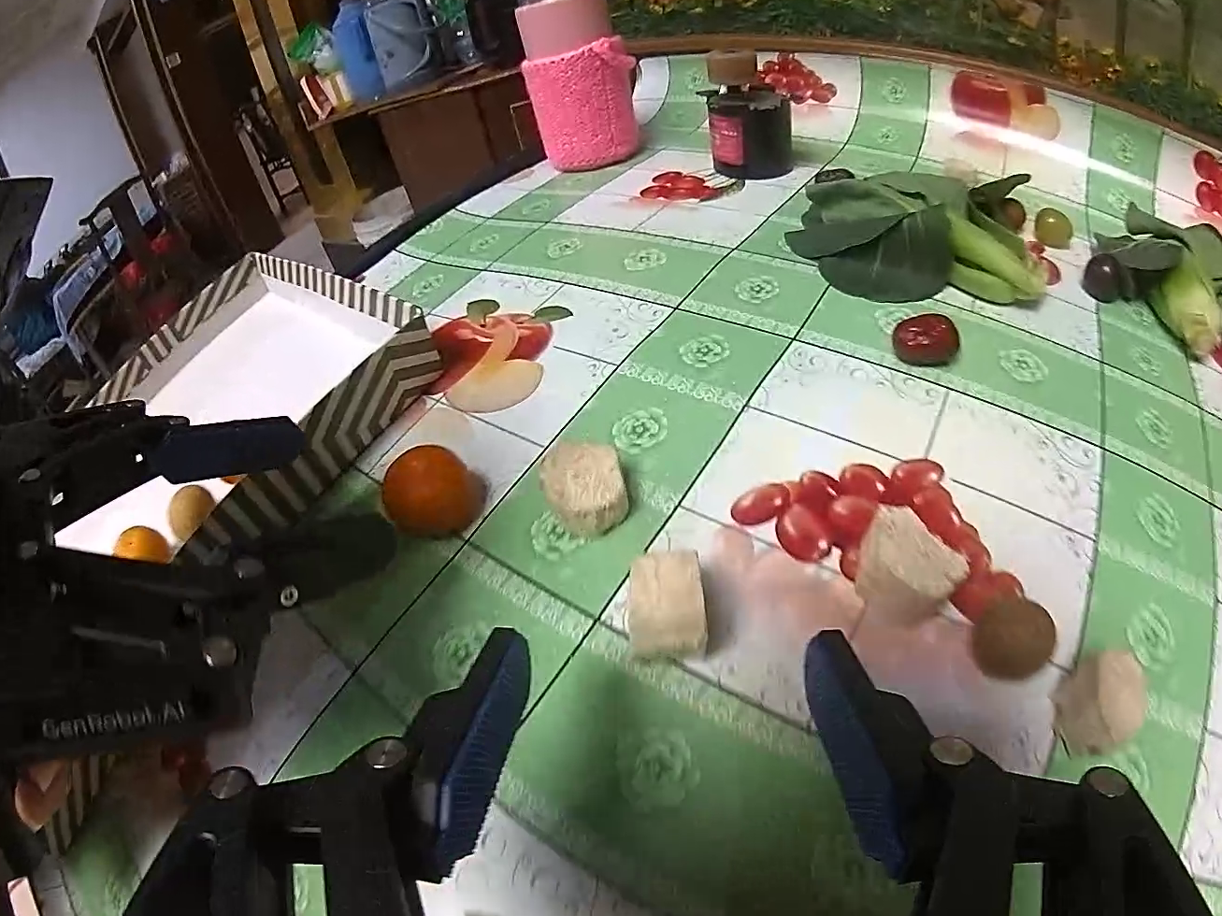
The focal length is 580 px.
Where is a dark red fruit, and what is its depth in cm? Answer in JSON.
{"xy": [926, 339], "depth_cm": 20.2}
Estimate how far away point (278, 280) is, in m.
0.307
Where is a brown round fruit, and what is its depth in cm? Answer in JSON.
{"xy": [1013, 638], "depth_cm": 12.4}
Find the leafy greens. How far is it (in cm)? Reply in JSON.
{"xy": [884, 241], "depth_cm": 24.0}
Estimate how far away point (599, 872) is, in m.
0.120
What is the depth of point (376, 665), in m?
0.163
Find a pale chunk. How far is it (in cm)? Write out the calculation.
Location: (669, 606)
Opposite edges: (666, 550), (666, 658)
Size in pixels = 658 − 550 = 108 px
Physical size ≈ 2.7 cm
Distance = focal length × physical size ÷ size in pixels = 580 × 2.7 ÷ 108 = 14.5 cm
